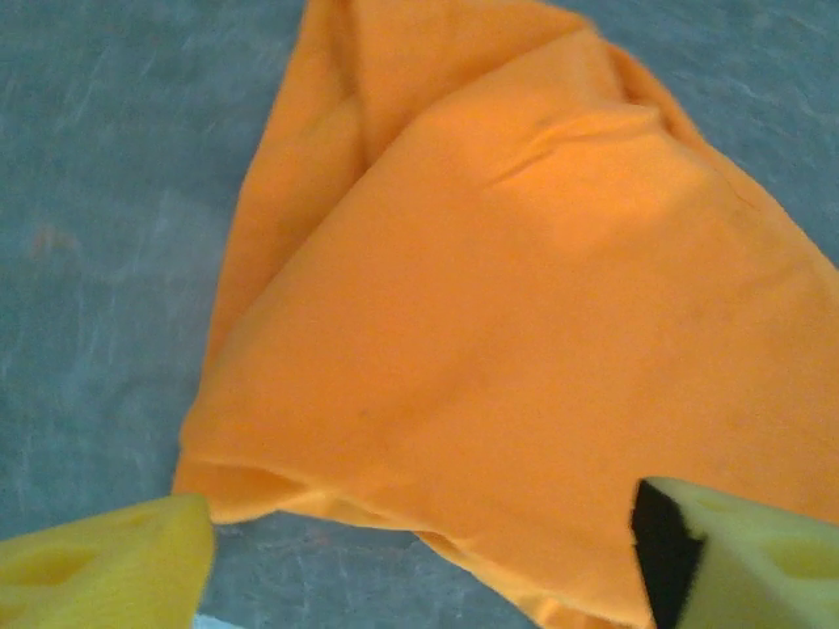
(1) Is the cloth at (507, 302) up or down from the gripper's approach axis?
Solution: down
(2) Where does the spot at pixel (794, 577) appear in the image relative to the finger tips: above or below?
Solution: below
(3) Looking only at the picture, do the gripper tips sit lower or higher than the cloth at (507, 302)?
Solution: lower
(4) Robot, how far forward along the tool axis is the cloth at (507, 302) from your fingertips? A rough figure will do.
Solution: 16cm
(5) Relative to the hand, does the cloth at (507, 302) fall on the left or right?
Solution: right
